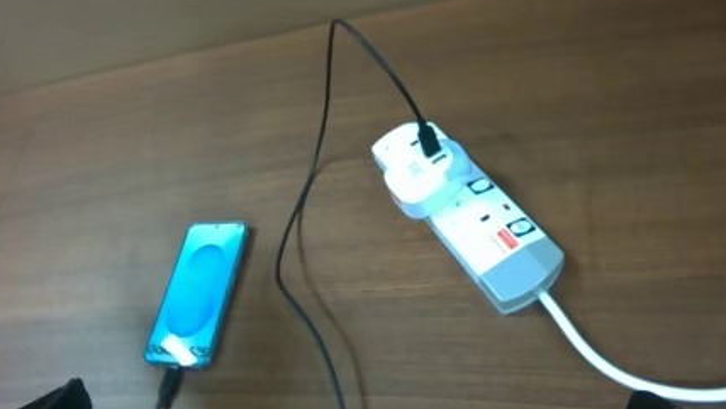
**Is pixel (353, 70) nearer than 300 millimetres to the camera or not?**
no

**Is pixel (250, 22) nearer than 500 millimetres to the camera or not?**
no

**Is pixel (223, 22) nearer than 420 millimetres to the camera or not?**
no

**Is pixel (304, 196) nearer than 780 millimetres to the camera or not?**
yes

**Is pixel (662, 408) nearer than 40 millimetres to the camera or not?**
no

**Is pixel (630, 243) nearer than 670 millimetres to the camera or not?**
yes

